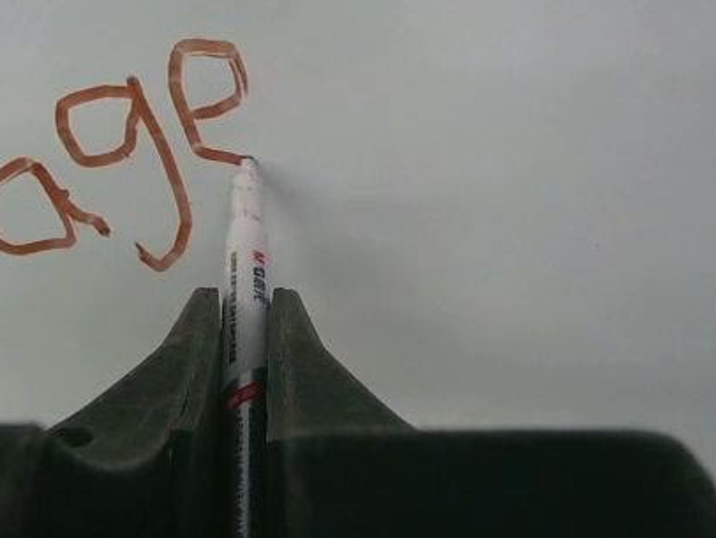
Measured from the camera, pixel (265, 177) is 7.1 in away.
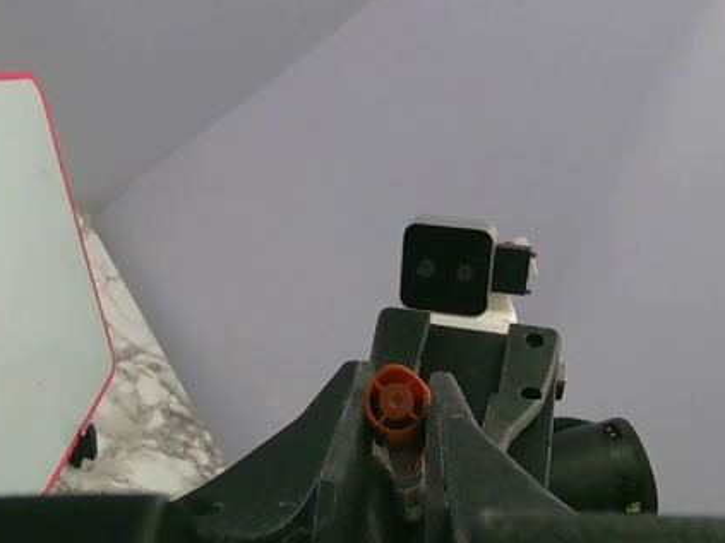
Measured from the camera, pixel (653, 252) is 29.9 in away.
